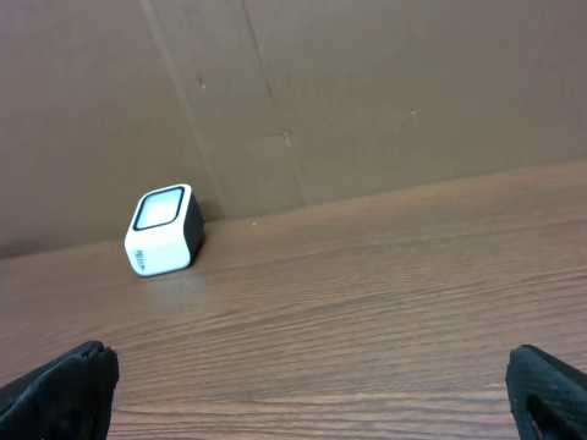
Locate a cardboard backdrop with one point. Answer in JSON.
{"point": [421, 86]}
Find the distance between point [491, 368] and the camera. In inches, please. Answer in JSON.
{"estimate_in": 11.2}
between point [528, 315] and point [147, 374] which is further from camera
Answer in JSON.
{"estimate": "point [147, 374]"}
